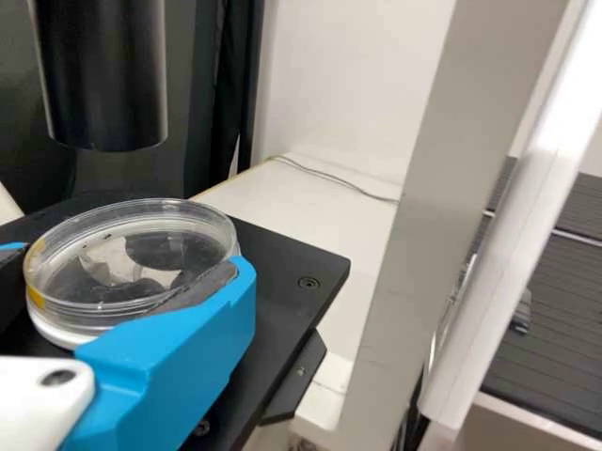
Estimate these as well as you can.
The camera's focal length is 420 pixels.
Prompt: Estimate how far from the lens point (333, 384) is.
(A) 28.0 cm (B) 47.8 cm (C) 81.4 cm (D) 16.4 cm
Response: (D)

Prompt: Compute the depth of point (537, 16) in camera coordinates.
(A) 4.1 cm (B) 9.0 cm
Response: (B)

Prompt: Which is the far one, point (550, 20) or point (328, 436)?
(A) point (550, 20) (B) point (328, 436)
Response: (B)

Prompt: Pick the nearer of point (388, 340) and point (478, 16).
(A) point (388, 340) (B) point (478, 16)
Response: (B)

